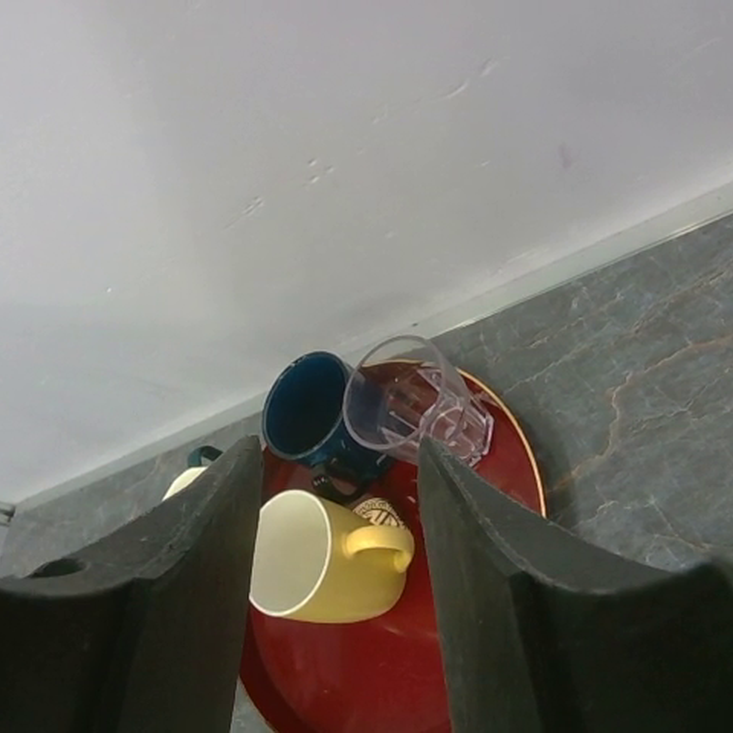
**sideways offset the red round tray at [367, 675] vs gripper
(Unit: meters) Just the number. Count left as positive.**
-0.016

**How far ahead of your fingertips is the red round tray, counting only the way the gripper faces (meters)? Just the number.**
0.028

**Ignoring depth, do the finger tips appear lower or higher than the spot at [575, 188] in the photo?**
lower

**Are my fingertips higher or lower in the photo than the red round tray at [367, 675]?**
higher

